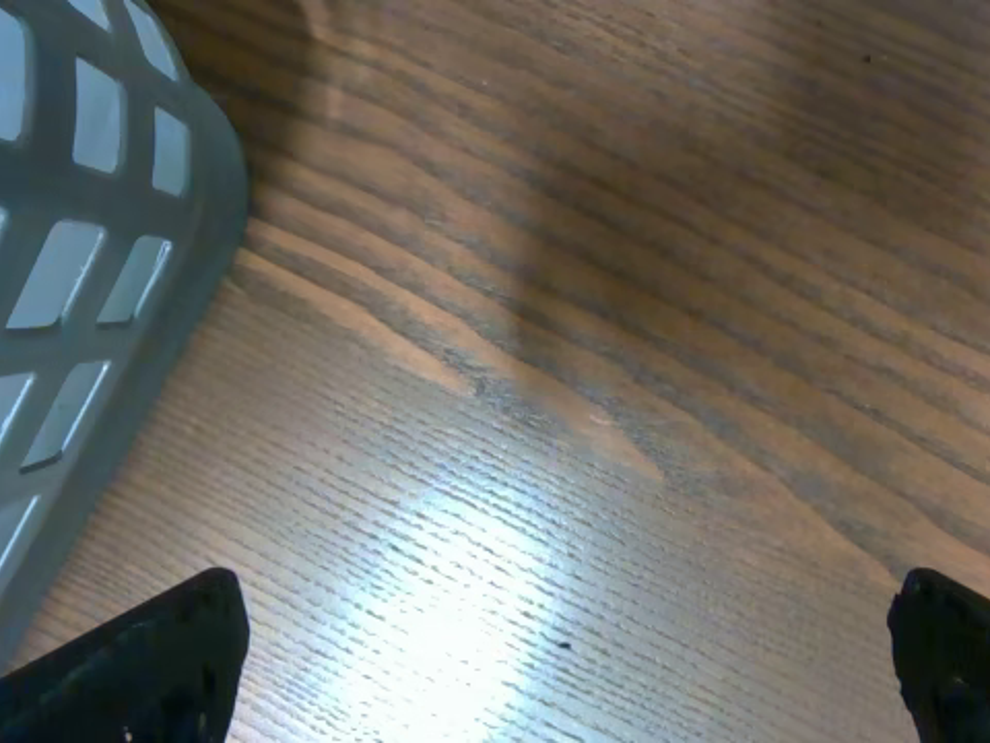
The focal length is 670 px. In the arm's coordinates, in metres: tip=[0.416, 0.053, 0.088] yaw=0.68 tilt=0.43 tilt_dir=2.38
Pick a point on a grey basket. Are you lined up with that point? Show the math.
Grey basket: pixel (73, 166)
Going straight down, the gripper lands at: (580, 479)
Error right in the picture: about -0.089 m
Error up in the picture: about 0.069 m
Picture right, in the arm's axes = (cos(yaw), sin(yaw)) = (cos(0.68), sin(0.68)) = (0.778, 0.629)
Picture up, in the arm's axes = (-sin(yaw), cos(yaw)) = (-0.629, 0.778)
Move = error right * picture right + error up * picture up = -0.089 * (0.778, 0.629) + 0.069 * (-0.629, 0.778) = (-0.113, -0.002) m
New position = tip + move = (0.416, 0.053) + (-0.113, -0.002) = (0.303, 0.051) m
Length of the move = sqrt((-0.113)^2 + (-0.002)^2) = 0.113 m
Lined up (within 0.02 m)? 0.113 >= 0.02, so no
